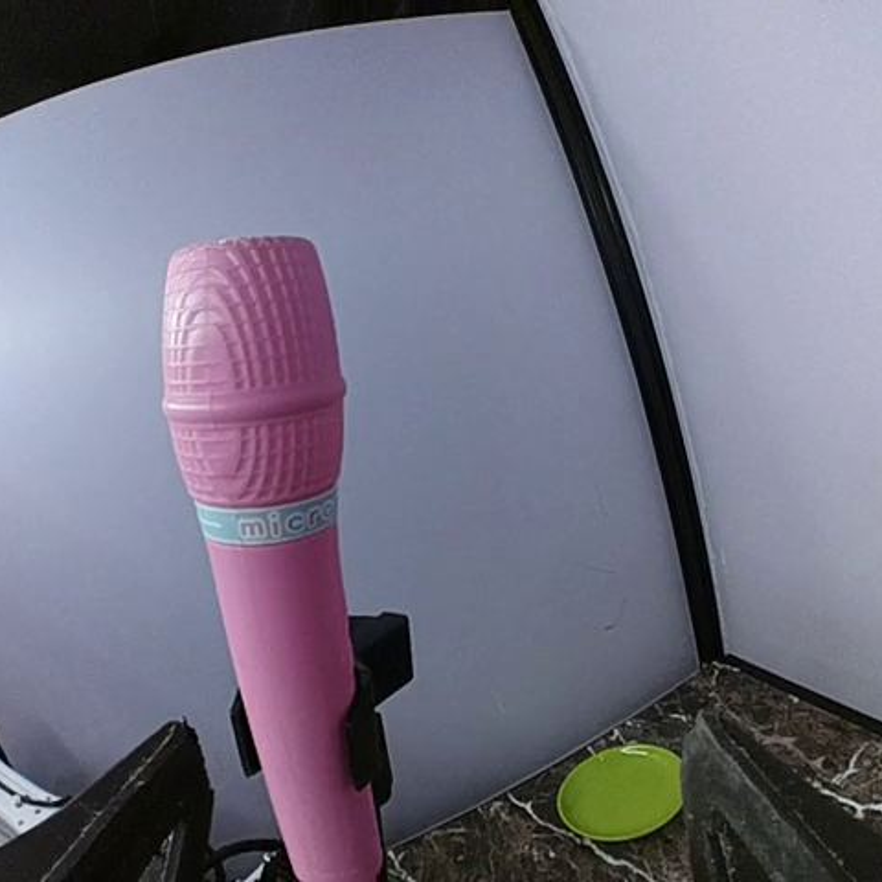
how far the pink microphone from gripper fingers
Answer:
8.2 cm.
